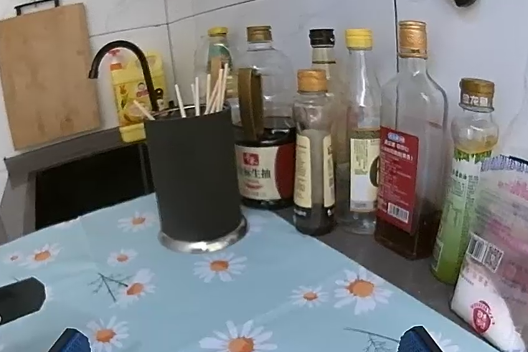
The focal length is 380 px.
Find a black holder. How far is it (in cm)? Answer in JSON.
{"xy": [193, 162], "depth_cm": 42.4}
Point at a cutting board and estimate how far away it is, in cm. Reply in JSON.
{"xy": [45, 53], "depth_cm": 83.5}
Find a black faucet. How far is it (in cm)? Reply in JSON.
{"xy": [114, 44], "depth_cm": 77.4}
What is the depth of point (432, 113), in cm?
33.1
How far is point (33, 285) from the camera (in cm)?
18.2
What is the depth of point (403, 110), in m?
0.356
